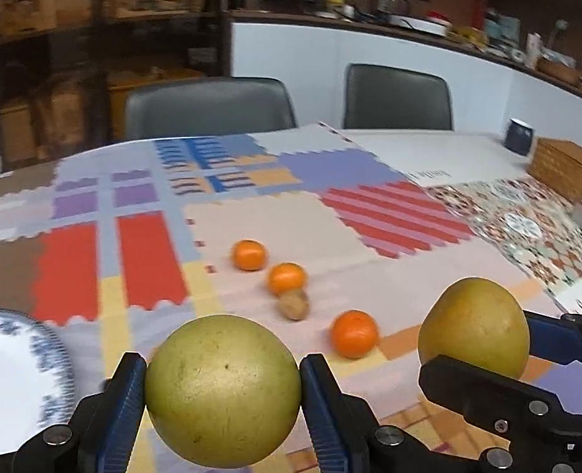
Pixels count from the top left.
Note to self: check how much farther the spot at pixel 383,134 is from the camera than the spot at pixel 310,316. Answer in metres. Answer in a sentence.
The spot at pixel 383,134 is farther from the camera than the spot at pixel 310,316 by 0.513 m.
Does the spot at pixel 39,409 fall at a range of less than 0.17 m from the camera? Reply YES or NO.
NO
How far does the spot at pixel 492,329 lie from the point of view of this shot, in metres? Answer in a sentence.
The spot at pixel 492,329 appears at a camera distance of 0.129 m.
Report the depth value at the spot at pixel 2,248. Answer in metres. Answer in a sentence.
The distance between the lens and the spot at pixel 2,248 is 0.377 m.
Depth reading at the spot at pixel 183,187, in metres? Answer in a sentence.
The estimated depth of the spot at pixel 183,187 from the camera is 0.541 m.
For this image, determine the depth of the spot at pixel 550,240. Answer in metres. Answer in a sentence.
As far as I can tell, the spot at pixel 550,240 is 0.540 m from the camera.
